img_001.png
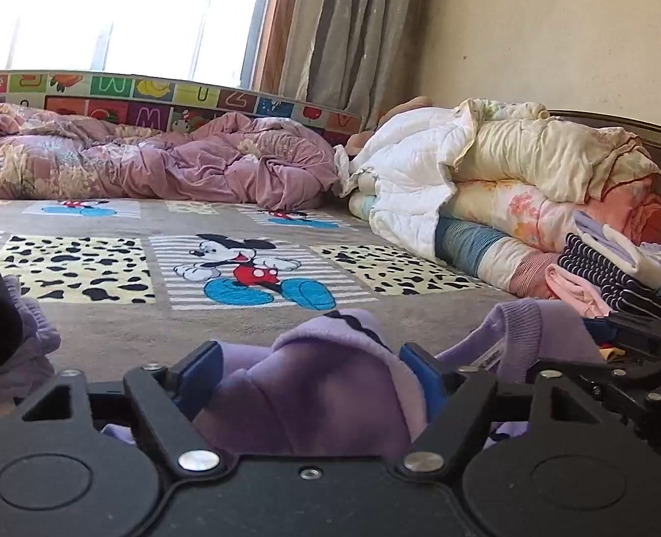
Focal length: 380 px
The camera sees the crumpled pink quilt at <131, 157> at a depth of forty inches.
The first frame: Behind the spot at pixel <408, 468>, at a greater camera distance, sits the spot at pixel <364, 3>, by fifty-six inches.
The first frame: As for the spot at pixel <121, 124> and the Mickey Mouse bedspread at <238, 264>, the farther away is the spot at pixel <121, 124>.
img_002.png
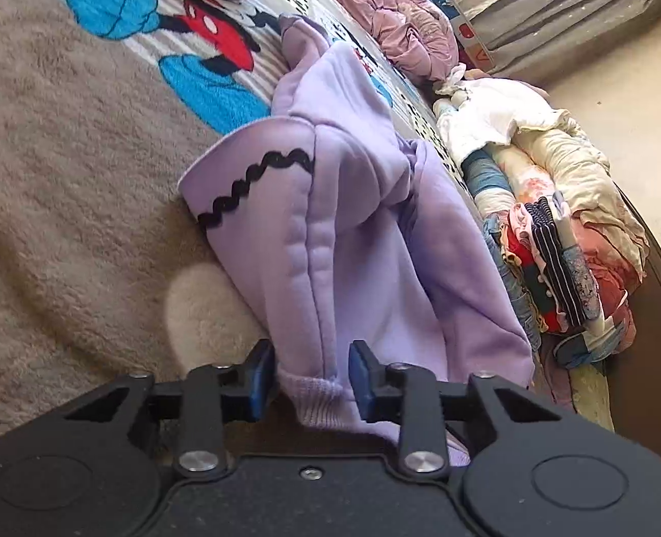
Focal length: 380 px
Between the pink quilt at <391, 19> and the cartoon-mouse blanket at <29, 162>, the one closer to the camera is the cartoon-mouse blanket.
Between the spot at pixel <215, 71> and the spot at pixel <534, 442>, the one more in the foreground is the spot at pixel <534, 442>.
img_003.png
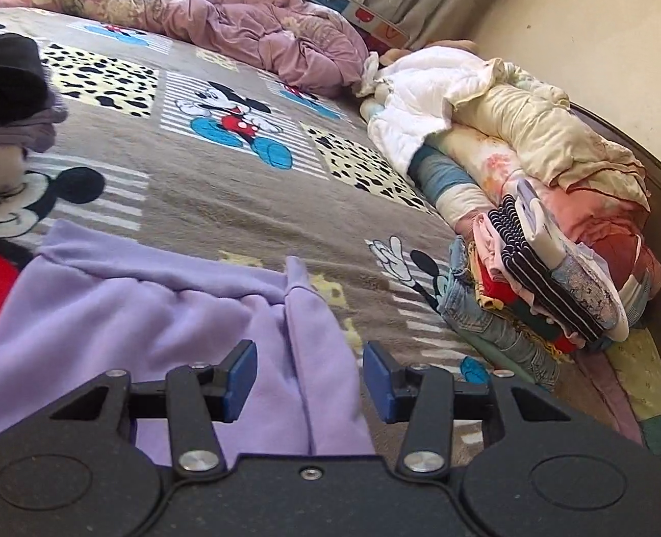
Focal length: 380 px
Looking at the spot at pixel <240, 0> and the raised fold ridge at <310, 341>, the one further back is the spot at pixel <240, 0>.
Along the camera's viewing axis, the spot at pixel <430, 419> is three inches out.
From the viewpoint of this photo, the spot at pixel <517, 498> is two inches away.
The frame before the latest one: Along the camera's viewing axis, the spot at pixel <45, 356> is four inches out.
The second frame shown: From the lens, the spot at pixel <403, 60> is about fifty inches away.
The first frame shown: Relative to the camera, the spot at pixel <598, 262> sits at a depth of fifteen inches.
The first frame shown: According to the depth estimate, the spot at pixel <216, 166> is forty-eight inches from the camera.
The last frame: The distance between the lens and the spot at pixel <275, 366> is eleven inches.
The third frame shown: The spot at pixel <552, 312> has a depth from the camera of eighteen inches.
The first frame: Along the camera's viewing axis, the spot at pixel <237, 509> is two inches out.
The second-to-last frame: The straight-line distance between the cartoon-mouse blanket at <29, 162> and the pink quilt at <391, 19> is fifty-nine inches.
